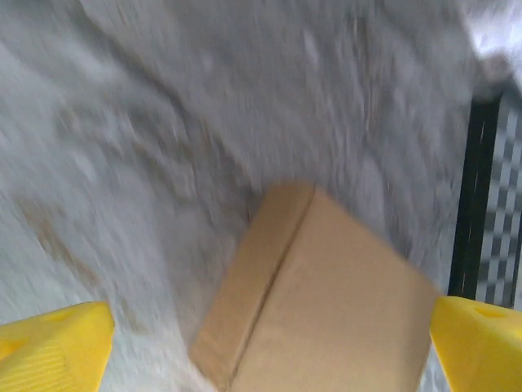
> Suppose you drive the end effector forward by 50 mm. Would you still come up short of the cardboard at pixel <320, 309>?
yes
> How far left or right should I steer the arm to line up with the cardboard at pixel <320, 309>?
right 42 mm
